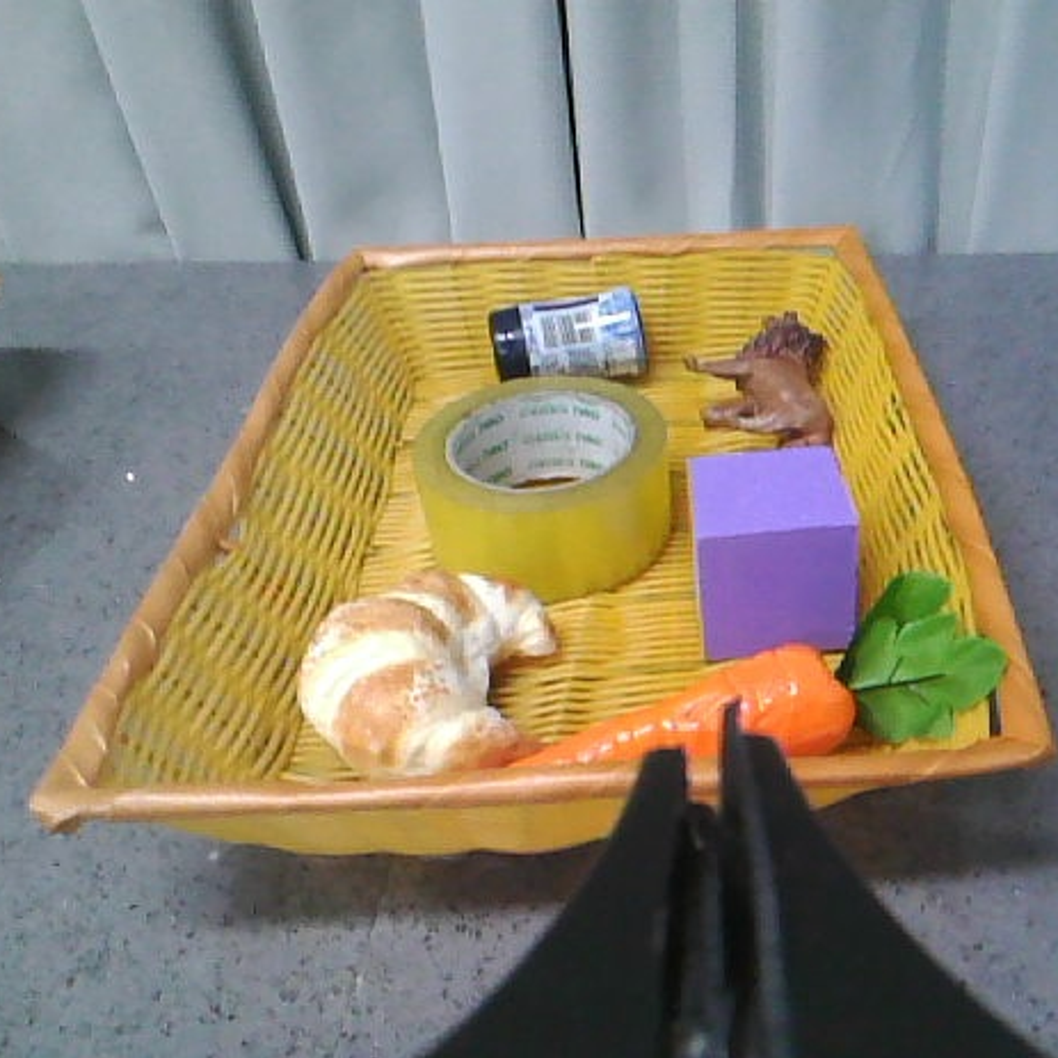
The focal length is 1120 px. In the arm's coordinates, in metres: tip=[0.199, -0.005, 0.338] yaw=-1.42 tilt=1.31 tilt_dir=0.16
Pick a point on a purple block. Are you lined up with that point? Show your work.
Purple block: at (773, 549)
Where the gripper would land if it went straight down: below the picture
Error right in the picture ≈ 0.019 m
Error up in the picture ≈ 0.253 m
Picture right, in the arm's axes = (cos(yaw), sin(yaw)) = (cos(-1.42), sin(-1.42)) = (0.150, -0.989)
Picture up, in the arm's axes = (-sin(yaw), cos(yaw)) = (0.989, 0.150)
Move = error right · picture right + error up · picture up = 0.019 · (0.150, -0.989) + 0.253 · (0.989, 0.150) = (0.253, 0.019) m
Target = tip + move = (0.199, -0.005) + (0.253, 0.019) = (0.452, 0.014) m
Length of the move = √(0.253² + 0.019²) = 0.254 m
Lined up (within 0.02 m)? 0.254 ≥ 0.02, so no
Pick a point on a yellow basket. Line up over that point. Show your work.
Yellow basket: at (197, 640)
Where the gripper would land if it went straight down: below the picture
Error right in the picture ≈ -0.185 m
Error up in the picture ≈ 0.223 m
Picture right, in the arm's axes = (cos(yaw), sin(yaw)) = (cos(-1.42), sin(-1.42)) = (0.150, -0.989)
Picture up, in the arm's axes = (-sin(yaw), cos(yaw)) = (0.989, 0.150)
Move = error right · picture right + error up · picture up = -0.185 · (0.150, -0.989) + 0.223 · (0.989, 0.150) = (0.193, 0.216) m
Target = tip + move = (0.199, -0.005) + (0.193, 0.216) = (0.392, 0.211) m
Length of the move = √(0.193² + 0.216²) = 0.290 m
Lined up before the move (within 0.02 m)? 0.290 ≥ 0.02, so no
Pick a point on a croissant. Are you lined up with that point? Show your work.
Croissant: at (421, 666)
Where the gripper would land if it went straight down: below the picture
Error right in the picture ≈ -0.101 m
Error up in the picture ≈ 0.202 m
Picture right, in the arm's axes = (cos(yaw), sin(yaw)) = (cos(-1.42), sin(-1.42)) = (0.150, -0.989)
Picture up, in the arm's axes = (-sin(yaw), cos(yaw)) = (0.989, 0.150)
Move = error right · picture right + error up · picture up = -0.101 · (0.150, -0.989) + 0.202 · (0.989, 0.150) = (0.185, 0.130) m
Target = tip + move = (0.199, -0.005) + (0.185, 0.130) = (0.384, 0.125) m
Length of the move = √(0.185² + 0.130²) = 0.226 m
Lined up (within 0.02 m)? 0.226 ≥ 0.02, so no
